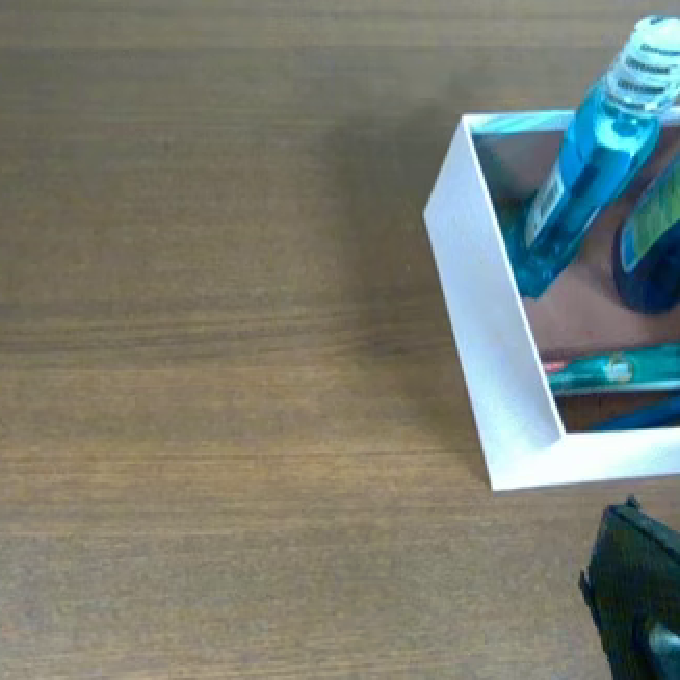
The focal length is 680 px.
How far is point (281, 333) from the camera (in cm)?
41.3
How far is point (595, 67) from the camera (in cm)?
54.2
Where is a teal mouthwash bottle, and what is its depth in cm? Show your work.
Position in the image: (612, 132)
Opposite edges: (566, 134), (634, 176)
Size in pixels = √((634 - 566)² + (176 - 134)²) = 80 px
True size ≈ 3.9 cm
Distance = focal length · true size / size in pixels = 680 · 3.9 / 80 = 33.1 cm
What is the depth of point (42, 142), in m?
0.481
